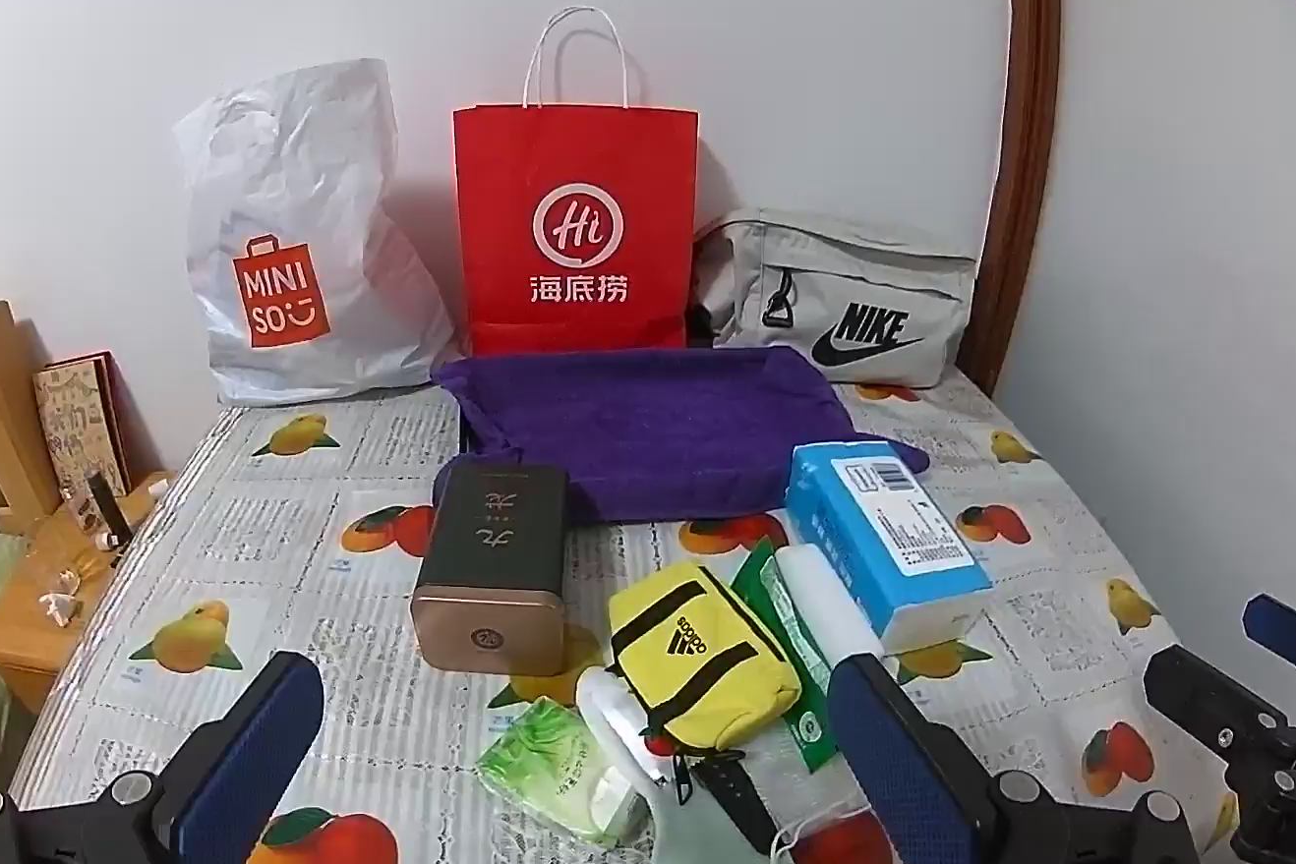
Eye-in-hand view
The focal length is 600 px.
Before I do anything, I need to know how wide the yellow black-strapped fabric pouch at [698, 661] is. Side to side, the width of the yellow black-strapped fabric pouch at [698, 661] is about 7.3cm.
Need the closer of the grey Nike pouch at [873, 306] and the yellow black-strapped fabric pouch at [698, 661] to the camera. Checking the grey Nike pouch at [873, 306] against the yellow black-strapped fabric pouch at [698, 661], the one with less depth is the yellow black-strapped fabric pouch.
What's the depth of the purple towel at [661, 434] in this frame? The purple towel at [661, 434] sits 52.9cm from the camera.
